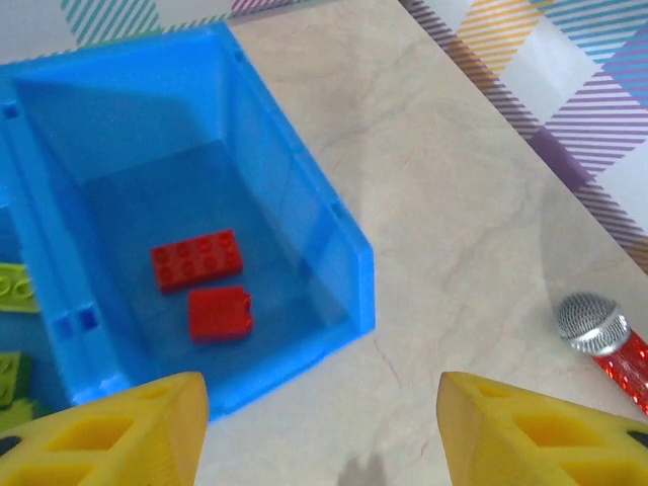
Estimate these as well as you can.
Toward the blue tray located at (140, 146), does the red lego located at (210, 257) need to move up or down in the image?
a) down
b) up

b)

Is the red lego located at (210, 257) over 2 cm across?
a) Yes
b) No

a)

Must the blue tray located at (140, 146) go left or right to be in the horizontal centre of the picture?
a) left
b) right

b)

